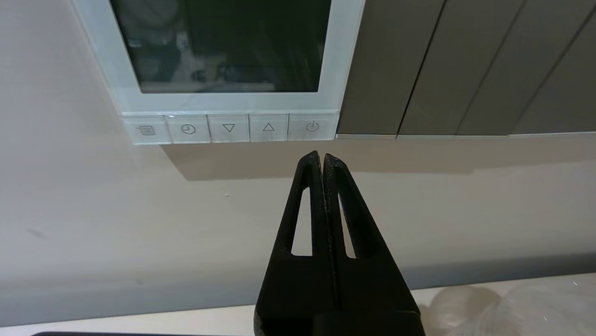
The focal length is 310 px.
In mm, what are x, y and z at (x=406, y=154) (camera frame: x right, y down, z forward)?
(63, -8, 178)

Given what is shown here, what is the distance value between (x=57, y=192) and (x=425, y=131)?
19.8cm

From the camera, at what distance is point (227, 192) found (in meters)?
0.187

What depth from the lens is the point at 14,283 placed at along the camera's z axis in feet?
0.771

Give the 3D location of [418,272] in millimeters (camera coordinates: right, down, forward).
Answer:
(118, 102, 300)

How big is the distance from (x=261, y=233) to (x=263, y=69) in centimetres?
14.2

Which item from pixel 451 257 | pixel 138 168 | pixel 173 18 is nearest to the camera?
pixel 173 18

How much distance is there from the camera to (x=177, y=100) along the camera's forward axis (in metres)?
0.115

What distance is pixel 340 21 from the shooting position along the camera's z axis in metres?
0.101

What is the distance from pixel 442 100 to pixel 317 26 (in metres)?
0.065

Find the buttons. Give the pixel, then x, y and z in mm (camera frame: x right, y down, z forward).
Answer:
(229, 128), at (-28, -16, 127)

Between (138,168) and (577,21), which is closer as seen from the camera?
(577,21)

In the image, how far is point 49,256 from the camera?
21.4cm

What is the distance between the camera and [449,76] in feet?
0.406

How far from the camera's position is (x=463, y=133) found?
5.75 inches

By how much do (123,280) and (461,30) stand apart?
0.934 ft

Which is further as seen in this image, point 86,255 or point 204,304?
point 204,304

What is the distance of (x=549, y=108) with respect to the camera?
0.142 m
